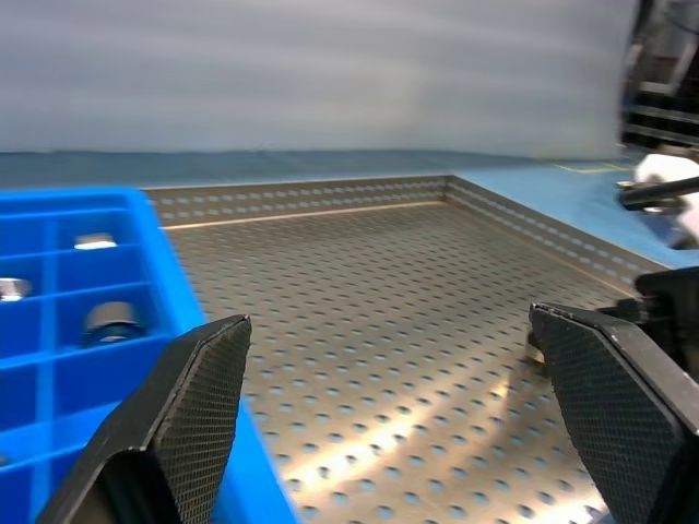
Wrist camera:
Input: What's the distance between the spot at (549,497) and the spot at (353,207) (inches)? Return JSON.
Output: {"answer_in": 15.0}
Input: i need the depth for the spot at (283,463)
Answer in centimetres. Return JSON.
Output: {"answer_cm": 21.2}
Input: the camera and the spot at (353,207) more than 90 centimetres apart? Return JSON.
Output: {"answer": false}
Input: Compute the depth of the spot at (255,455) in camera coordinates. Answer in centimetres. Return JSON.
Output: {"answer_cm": 14.0}
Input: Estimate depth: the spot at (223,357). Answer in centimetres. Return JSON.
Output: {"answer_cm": 8.7}
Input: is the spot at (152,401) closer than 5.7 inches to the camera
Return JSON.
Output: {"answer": true}
